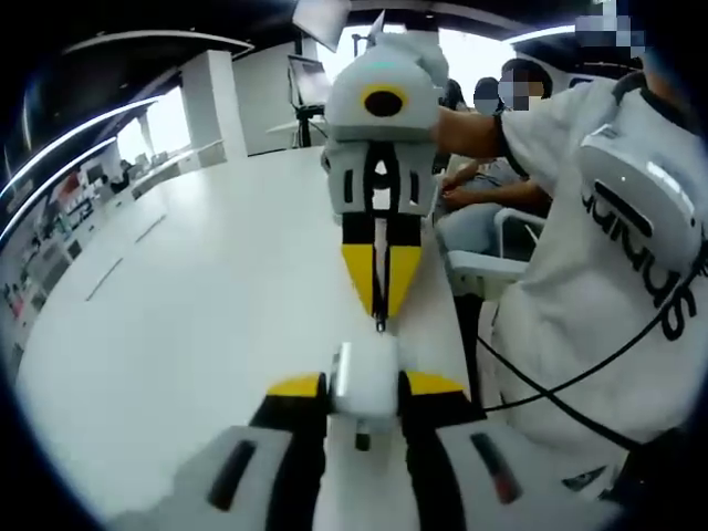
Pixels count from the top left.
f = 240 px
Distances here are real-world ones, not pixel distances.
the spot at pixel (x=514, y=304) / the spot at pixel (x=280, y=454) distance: 40.9 cm
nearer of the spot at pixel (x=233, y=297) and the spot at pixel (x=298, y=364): the spot at pixel (x=298, y=364)
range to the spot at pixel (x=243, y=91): 368.8 cm
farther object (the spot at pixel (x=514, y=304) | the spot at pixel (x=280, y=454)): the spot at pixel (x=514, y=304)
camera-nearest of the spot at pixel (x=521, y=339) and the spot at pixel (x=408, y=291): the spot at pixel (x=408, y=291)
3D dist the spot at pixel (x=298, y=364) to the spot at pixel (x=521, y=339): 32.0 cm
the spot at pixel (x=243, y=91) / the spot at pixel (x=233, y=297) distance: 580.7 cm
